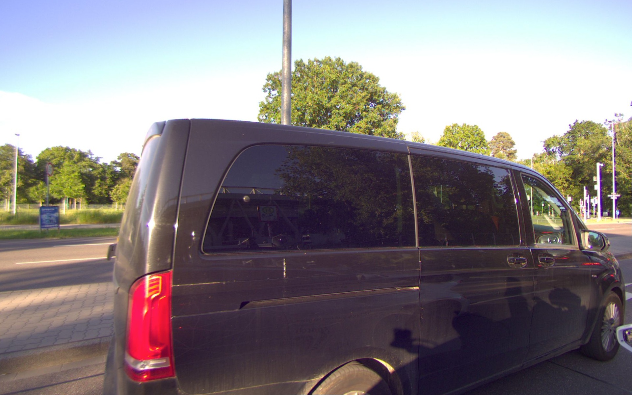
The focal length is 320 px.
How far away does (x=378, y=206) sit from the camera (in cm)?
175

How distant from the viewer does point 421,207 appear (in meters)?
1.85

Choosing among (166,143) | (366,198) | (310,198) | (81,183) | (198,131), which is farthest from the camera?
(366,198)

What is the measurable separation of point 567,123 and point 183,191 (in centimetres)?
9993

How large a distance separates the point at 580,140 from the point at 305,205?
86.4 meters

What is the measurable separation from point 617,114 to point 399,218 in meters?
72.3

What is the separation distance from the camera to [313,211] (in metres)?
1.60

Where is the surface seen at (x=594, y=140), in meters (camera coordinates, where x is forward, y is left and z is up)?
(63.87, -54.41, 11.28)

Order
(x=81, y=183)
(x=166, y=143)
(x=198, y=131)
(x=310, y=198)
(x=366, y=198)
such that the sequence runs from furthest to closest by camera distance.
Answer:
(x=366, y=198)
(x=310, y=198)
(x=198, y=131)
(x=166, y=143)
(x=81, y=183)

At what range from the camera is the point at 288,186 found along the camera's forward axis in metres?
1.52

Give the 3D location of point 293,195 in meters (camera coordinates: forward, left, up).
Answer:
(1.54, 0.12, 0.02)

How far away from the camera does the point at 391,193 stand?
1813 millimetres

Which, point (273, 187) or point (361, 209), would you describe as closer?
point (273, 187)

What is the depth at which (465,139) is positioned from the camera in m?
74.4

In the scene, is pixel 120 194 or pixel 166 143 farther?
pixel 166 143

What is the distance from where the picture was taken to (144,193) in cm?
120

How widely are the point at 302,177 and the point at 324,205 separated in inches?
8.9

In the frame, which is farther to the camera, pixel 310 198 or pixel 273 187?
pixel 310 198

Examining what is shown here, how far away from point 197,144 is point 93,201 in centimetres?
46

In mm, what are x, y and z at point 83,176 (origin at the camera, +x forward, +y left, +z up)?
(1119, 810, 78)

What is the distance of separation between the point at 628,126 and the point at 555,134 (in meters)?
28.5

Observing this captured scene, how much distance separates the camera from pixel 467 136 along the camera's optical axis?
74.4m

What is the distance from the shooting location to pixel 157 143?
125 centimetres
